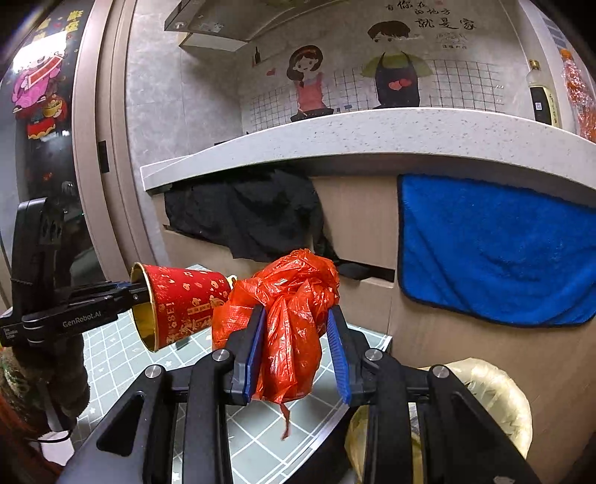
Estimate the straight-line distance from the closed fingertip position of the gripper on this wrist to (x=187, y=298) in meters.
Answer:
0.092

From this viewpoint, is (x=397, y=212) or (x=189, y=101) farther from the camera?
(x=189, y=101)

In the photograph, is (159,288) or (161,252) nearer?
(159,288)

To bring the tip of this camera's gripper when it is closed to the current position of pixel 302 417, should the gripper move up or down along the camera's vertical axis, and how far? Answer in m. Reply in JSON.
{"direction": "down", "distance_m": 0.175}

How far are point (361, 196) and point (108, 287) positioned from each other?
32.2 cm

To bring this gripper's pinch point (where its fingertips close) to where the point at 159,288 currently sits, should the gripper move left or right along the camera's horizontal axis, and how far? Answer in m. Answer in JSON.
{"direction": "left", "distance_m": 0.100}

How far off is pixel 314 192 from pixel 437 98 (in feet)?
2.177

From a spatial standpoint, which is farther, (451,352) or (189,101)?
(189,101)

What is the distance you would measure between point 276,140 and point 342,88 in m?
0.672

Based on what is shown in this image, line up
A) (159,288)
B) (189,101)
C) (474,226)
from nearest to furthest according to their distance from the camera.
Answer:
(159,288), (474,226), (189,101)

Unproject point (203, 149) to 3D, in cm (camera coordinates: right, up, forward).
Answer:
(-45.9, 50.3, 97.6)

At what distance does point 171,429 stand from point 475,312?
0.332 meters

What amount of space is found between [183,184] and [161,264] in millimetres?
492

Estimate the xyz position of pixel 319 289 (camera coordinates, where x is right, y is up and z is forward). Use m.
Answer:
(0.012, -0.020, 0.124)

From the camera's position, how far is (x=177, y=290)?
15.7 cm

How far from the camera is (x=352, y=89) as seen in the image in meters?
0.707

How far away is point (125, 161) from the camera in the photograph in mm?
686

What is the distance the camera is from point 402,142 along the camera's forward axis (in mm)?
211

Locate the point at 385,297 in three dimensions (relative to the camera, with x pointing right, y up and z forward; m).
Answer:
(0.136, -0.070, 0.329)

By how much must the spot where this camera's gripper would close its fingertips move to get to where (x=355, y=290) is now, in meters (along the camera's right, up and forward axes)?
(0.094, -0.026, 0.230)

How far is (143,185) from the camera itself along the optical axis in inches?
30.62

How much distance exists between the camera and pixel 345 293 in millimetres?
375

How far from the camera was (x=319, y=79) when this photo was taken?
2.500 feet

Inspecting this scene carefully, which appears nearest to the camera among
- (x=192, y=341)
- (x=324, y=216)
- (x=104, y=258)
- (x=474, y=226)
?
(x=474, y=226)

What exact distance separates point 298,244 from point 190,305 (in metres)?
0.244

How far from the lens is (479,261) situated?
210 millimetres

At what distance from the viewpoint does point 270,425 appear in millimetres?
229
